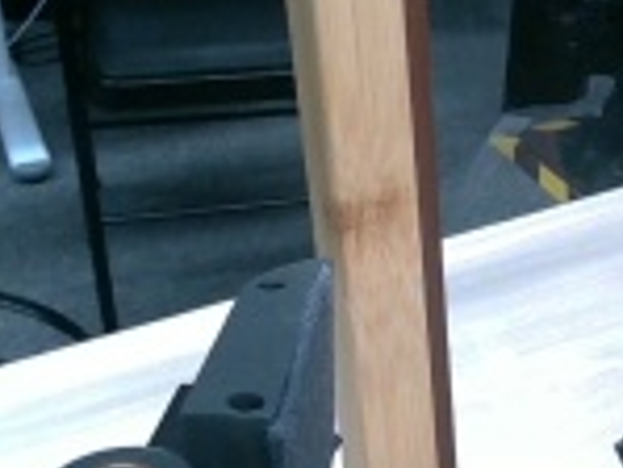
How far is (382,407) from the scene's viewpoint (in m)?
0.188

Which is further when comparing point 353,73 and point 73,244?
point 73,244

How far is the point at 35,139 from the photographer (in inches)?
68.00

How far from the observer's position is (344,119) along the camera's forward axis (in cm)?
17.0

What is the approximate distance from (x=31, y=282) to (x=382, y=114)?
4.487ft

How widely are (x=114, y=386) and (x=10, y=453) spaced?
51mm

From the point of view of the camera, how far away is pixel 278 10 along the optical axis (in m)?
1.274

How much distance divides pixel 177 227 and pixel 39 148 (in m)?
0.316

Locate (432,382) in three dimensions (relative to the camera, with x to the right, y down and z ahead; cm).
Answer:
(2.7, 3.2, 19.3)

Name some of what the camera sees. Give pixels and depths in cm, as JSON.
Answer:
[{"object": "lid", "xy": [365, 169], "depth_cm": 17.4}]

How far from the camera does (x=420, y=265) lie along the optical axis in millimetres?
184

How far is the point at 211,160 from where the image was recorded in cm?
177.0

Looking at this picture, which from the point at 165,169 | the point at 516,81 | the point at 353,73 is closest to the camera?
the point at 353,73

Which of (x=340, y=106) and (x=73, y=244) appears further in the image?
(x=73, y=244)

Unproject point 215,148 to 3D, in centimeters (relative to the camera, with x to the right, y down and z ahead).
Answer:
(-17.9, -16.4, 180.8)

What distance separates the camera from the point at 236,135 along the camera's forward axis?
185.1 centimetres

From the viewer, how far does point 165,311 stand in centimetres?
142.3

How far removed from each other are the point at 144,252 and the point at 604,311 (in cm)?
136.0
